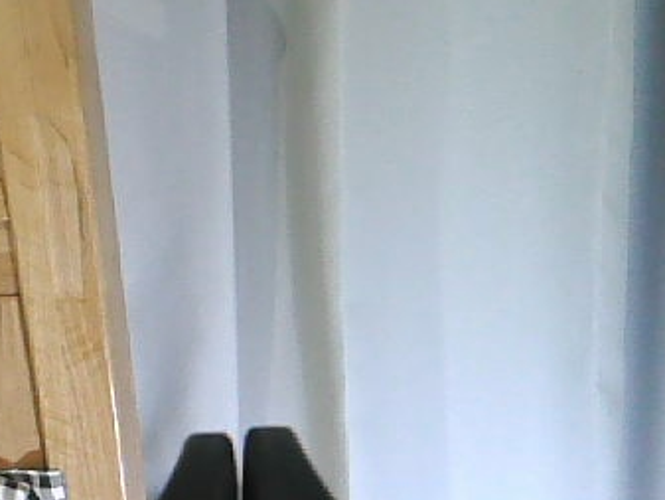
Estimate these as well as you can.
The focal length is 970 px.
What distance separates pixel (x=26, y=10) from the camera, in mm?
Seen from the camera, pixel (x=26, y=10) lies at a depth of 592 mm.

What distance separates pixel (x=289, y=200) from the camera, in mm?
Seen from the camera, pixel (x=289, y=200) lies at a depth of 762 mm.

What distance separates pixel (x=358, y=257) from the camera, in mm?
Seen from the camera, pixel (x=358, y=257) lies at a depth of 732 mm.

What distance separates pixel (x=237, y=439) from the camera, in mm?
Seen from the camera, pixel (x=237, y=439) lies at a depth of 789 mm.

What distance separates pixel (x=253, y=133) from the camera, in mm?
Seen from the camera, pixel (x=253, y=133) lies at a depth of 774 mm.

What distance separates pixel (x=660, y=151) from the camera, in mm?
Seen from the camera, pixel (x=660, y=151) lies at a depth of 833 mm.

